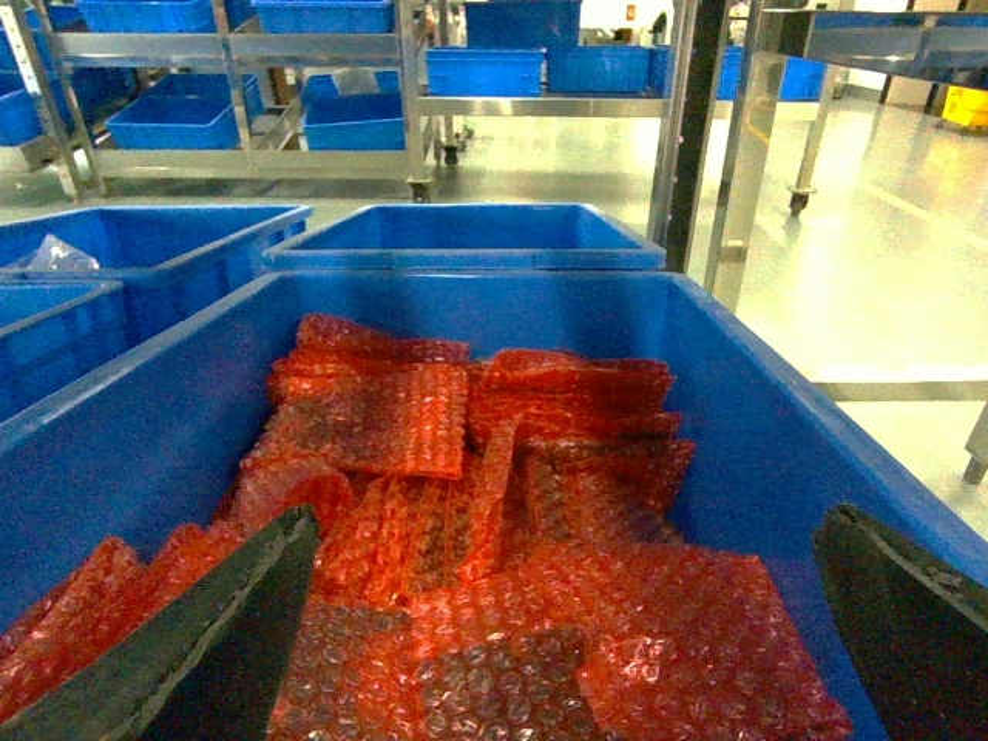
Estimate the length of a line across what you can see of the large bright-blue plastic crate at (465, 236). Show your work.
Actual size ≈ 34.6 cm
Edges: (300, 236), (641, 236)
Apparent size = 641 - 300 = 341 px
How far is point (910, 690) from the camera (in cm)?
8.1
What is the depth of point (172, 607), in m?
0.073
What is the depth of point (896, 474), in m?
0.214
